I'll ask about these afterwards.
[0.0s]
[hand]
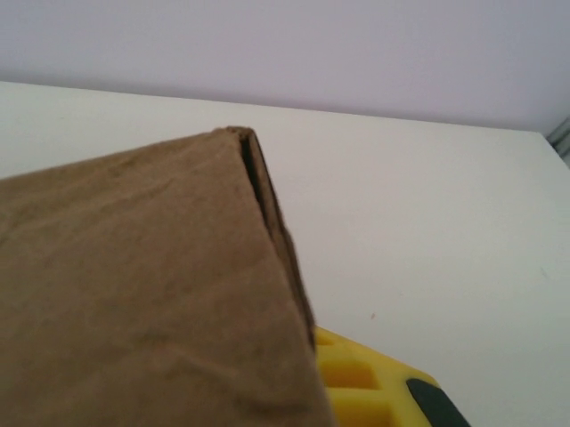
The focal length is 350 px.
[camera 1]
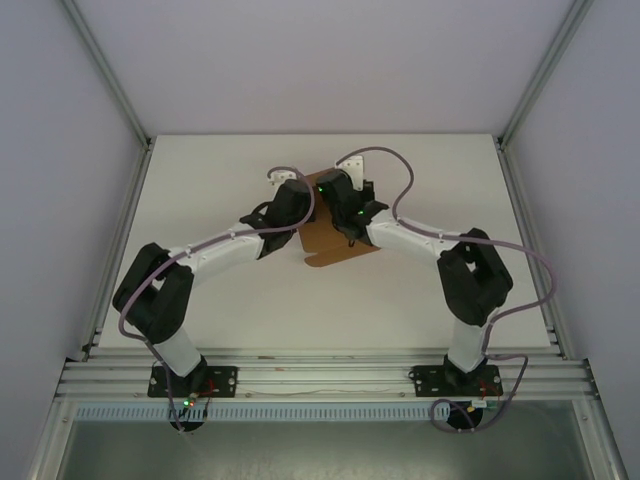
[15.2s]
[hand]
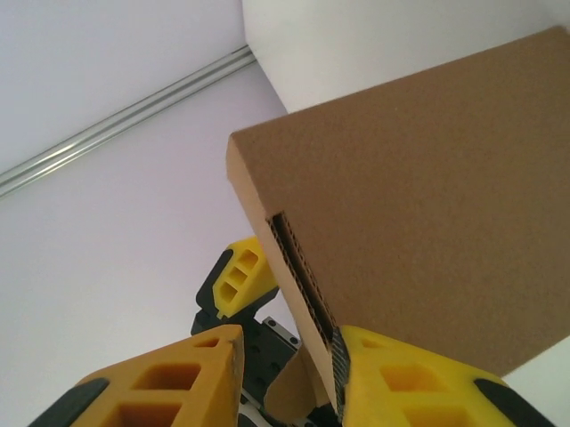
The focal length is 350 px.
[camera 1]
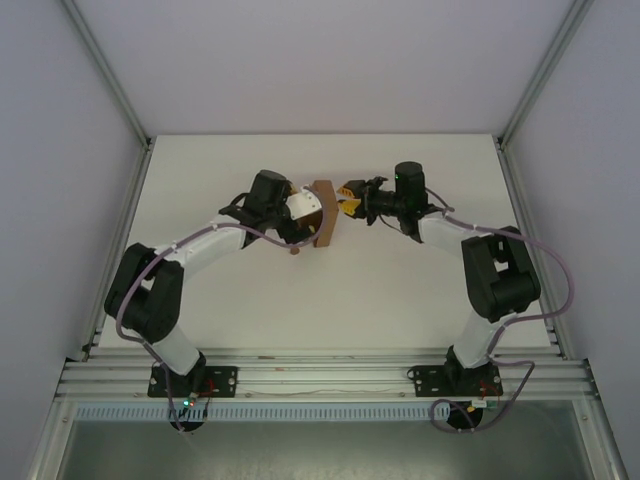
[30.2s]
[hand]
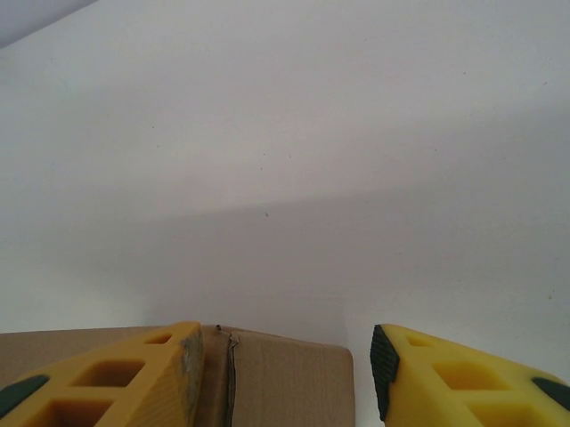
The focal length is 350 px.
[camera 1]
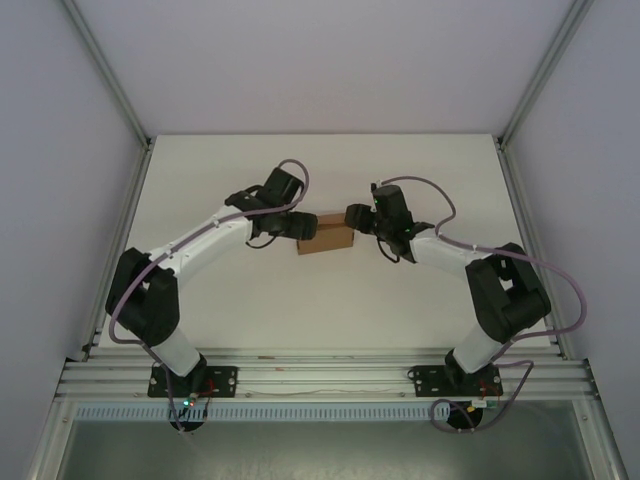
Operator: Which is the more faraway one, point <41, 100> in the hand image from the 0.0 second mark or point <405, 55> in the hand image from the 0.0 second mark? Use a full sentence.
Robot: Of point <41, 100> in the hand image from the 0.0 second mark and point <405, 55> in the hand image from the 0.0 second mark, the one farther from the camera is point <405, 55> in the hand image from the 0.0 second mark.
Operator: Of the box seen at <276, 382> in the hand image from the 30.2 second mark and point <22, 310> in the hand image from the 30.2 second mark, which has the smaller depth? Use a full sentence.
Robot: Between the box seen at <276, 382> in the hand image from the 30.2 second mark and point <22, 310> in the hand image from the 30.2 second mark, the one more in the foreground is the box seen at <276, 382> in the hand image from the 30.2 second mark.
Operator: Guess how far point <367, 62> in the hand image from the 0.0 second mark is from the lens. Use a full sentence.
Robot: The depth of point <367, 62> in the hand image from the 0.0 second mark is 414mm.
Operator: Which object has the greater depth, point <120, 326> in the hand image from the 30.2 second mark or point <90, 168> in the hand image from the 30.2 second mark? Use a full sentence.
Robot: Given point <120, 326> in the hand image from the 30.2 second mark and point <90, 168> in the hand image from the 30.2 second mark, the farther one from the lens is point <90, 168> in the hand image from the 30.2 second mark.
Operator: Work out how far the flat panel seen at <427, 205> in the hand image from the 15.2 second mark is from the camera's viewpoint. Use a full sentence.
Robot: Along the camera's viewing axis, the flat panel seen at <427, 205> in the hand image from the 15.2 second mark is 116mm out.
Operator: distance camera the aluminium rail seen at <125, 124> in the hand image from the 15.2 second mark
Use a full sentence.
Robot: The aluminium rail seen at <125, 124> in the hand image from the 15.2 second mark lies at roughly 691mm from the camera.
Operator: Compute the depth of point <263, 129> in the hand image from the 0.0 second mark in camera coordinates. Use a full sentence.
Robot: The depth of point <263, 129> in the hand image from the 0.0 second mark is 404mm.
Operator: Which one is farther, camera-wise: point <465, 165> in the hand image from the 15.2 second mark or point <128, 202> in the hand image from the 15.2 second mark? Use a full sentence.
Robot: Between point <128, 202> in the hand image from the 15.2 second mark and point <465, 165> in the hand image from the 15.2 second mark, the one that lies farther from the camera is point <128, 202> in the hand image from the 15.2 second mark.
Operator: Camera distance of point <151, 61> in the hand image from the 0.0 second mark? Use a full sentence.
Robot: As far as I can tell, point <151, 61> in the hand image from the 0.0 second mark is 378mm from the camera.
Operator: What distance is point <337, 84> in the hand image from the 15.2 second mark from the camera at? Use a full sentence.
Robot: Point <337, 84> in the hand image from the 15.2 second mark appears at a camera distance of 401mm.
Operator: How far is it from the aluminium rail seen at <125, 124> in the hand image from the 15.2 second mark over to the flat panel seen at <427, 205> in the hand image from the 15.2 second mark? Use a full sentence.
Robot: The direct distance between the aluminium rail seen at <125, 124> in the hand image from the 15.2 second mark and the flat panel seen at <427, 205> in the hand image from the 15.2 second mark works out to 706mm.
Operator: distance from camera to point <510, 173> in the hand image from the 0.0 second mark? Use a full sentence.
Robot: From the lens, point <510, 173> in the hand image from the 0.0 second mark is about 456mm away.
